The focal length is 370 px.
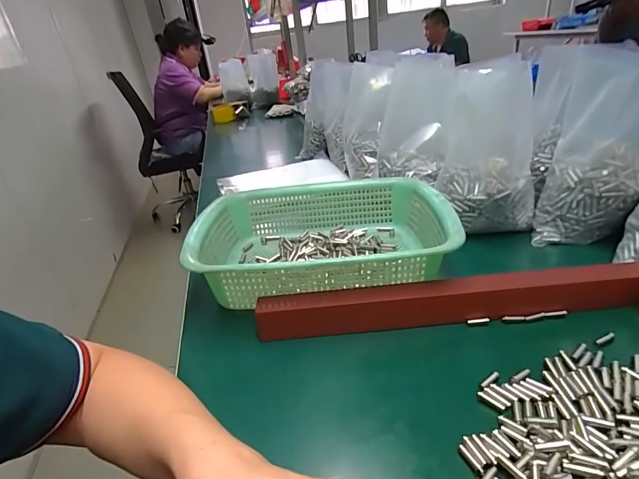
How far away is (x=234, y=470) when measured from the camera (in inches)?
7.78

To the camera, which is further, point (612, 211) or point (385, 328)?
point (612, 211)

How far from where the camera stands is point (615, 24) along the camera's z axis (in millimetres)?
1208

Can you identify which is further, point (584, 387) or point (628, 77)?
point (628, 77)

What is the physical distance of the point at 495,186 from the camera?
48.6 centimetres

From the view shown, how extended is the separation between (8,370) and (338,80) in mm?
742

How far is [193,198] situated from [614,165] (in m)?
2.40

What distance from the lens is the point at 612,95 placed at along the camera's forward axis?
41.0cm

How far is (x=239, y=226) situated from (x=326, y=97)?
1.511 ft

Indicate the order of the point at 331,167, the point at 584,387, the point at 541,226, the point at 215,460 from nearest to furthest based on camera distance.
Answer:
the point at 215,460 → the point at 584,387 → the point at 541,226 → the point at 331,167

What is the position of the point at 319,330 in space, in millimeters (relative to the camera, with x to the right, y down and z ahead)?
(0, 92, 378)

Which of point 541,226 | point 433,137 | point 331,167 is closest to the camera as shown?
point 541,226

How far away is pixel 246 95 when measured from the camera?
171.0cm

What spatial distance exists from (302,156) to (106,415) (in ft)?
2.54

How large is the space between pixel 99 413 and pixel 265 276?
172mm

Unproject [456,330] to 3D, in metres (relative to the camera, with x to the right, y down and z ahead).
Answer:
(0.137, 0.090, 0.375)

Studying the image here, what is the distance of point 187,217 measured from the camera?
2435 mm

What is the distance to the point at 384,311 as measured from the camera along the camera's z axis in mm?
369

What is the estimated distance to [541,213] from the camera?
0.51 metres

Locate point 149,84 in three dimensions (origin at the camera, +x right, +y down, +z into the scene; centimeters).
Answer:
(-104.8, -96.0, 231.3)

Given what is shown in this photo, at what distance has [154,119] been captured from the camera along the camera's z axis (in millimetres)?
2316

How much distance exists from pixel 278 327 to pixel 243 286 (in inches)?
2.15

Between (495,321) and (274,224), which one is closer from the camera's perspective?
(495,321)
